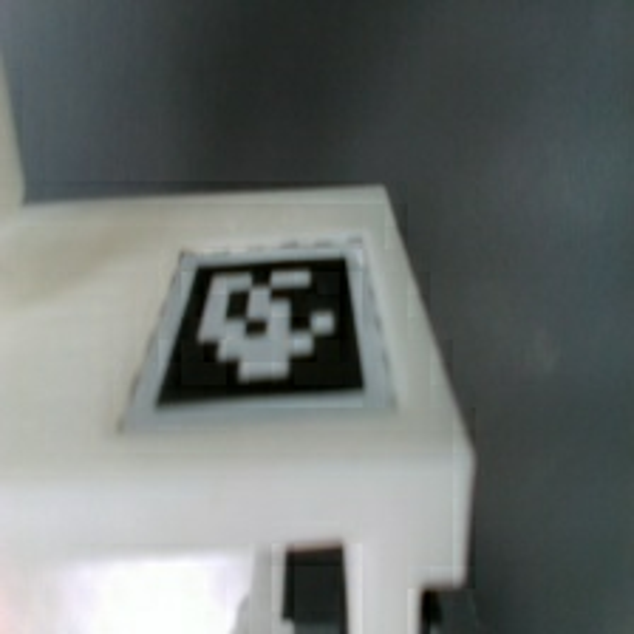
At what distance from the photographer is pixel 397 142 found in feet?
0.44

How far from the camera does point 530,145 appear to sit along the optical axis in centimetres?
13.6

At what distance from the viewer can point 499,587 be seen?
18.3cm

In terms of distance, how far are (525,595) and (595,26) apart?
0.12 m

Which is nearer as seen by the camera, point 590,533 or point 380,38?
point 380,38

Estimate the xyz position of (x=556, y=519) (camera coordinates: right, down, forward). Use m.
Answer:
(0.091, 0.045, 0.174)

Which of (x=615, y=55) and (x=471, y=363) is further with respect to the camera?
(x=471, y=363)

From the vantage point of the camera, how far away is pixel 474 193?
139mm

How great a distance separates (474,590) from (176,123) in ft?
0.49

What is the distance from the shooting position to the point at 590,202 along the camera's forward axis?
0.14m

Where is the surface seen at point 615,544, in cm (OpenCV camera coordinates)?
(11.7, 5.2, 17.8)

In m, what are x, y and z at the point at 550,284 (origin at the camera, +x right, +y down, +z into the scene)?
(0.075, -0.005, 0.148)

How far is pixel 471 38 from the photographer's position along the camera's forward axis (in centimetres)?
12.7

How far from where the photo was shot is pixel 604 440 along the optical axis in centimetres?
16.4

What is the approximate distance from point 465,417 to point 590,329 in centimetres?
4.4

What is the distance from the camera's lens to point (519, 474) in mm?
168

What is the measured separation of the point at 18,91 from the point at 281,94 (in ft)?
0.25

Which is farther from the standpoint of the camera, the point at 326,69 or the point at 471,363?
the point at 471,363

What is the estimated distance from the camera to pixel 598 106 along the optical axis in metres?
0.13

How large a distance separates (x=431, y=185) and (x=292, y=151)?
4.3cm
